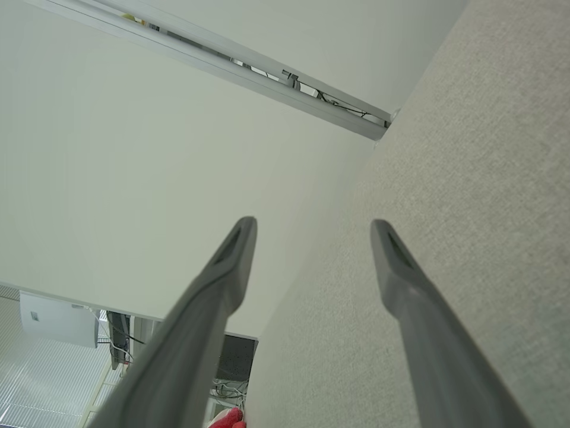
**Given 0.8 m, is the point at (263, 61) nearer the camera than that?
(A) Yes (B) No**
A

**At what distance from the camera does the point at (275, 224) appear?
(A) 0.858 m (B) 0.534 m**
A

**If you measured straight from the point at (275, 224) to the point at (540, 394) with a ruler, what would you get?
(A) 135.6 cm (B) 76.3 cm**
B

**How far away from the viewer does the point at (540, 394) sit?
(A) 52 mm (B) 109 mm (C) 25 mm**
B

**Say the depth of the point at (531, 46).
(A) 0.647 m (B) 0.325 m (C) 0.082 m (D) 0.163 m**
D

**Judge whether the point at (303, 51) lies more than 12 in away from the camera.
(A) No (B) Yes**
B

